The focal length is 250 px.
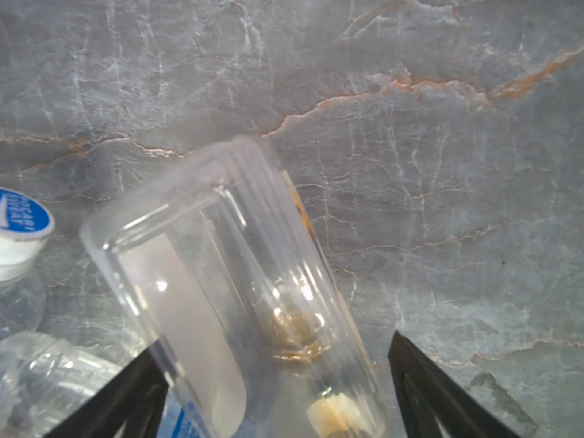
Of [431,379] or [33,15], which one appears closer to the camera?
[431,379]

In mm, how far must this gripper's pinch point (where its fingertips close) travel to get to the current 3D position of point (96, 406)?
56

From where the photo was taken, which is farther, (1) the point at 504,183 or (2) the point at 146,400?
(1) the point at 504,183

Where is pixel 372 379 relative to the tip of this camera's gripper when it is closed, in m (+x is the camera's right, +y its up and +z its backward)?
(0.047, -0.030, -0.035)

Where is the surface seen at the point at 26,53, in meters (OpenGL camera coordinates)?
(-0.133, 0.078, -0.114)

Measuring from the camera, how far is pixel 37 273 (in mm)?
127

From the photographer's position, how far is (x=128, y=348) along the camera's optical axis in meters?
0.131

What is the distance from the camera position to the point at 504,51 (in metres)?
0.113

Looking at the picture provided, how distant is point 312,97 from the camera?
116mm

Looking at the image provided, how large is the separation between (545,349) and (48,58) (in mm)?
281

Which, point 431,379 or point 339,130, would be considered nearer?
point 431,379

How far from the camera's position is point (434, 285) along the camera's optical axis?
0.126m

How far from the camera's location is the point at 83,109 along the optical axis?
0.384 ft

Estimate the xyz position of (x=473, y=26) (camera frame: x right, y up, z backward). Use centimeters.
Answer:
(8.1, 8.1, -11.2)

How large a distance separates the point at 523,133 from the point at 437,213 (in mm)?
50

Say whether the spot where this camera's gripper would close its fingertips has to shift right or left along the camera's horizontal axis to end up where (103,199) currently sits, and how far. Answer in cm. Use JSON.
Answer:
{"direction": "left", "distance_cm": 9.2}

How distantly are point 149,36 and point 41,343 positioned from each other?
6.42 inches

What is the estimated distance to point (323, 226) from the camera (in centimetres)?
12.3

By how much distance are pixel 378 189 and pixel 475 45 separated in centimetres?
7.3

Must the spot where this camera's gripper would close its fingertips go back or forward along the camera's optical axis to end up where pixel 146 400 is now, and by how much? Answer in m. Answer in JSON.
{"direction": "back", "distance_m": 0.019}

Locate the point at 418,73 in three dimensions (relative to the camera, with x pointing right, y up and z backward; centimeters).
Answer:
(5.8, 6.3, -11.4)

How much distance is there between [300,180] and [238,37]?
70 millimetres

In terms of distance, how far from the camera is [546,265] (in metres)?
0.125

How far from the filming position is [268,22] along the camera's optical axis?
112mm
